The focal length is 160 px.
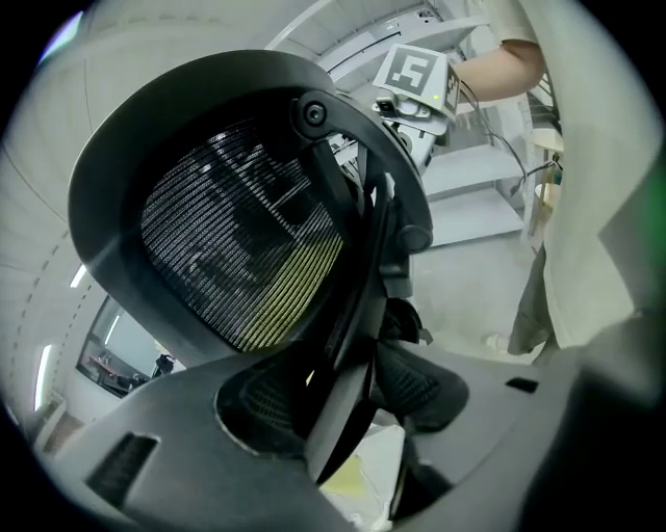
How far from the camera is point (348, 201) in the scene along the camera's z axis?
0.20 meters

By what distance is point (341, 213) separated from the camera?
0.20 metres

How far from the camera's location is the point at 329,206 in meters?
0.20

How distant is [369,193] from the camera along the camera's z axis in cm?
22.7
